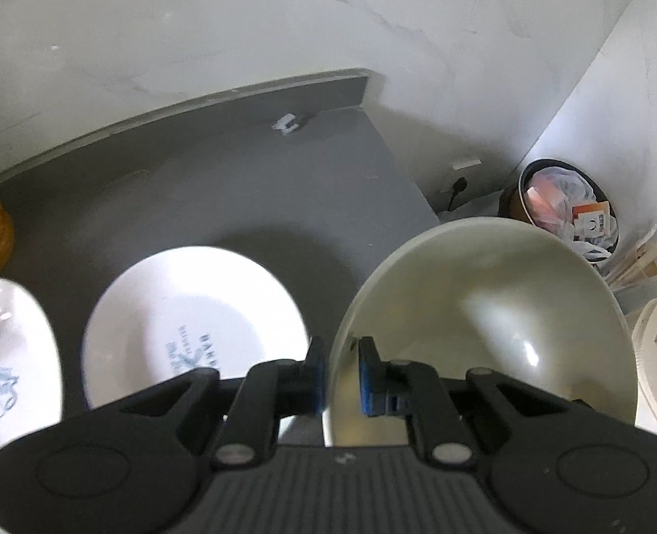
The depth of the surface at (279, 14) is 29.1 cm.
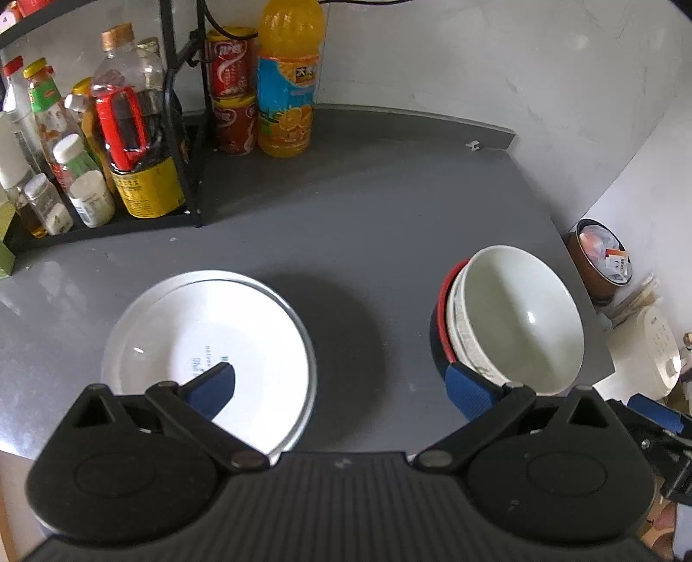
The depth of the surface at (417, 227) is 43.0 cm.
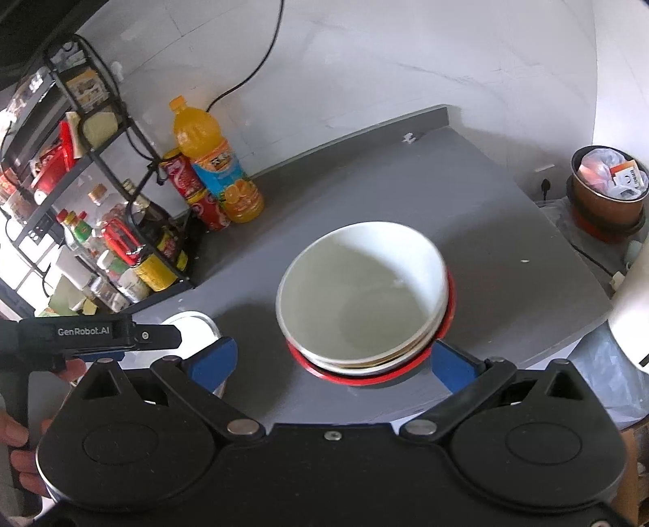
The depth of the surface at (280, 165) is 59.3 cm.
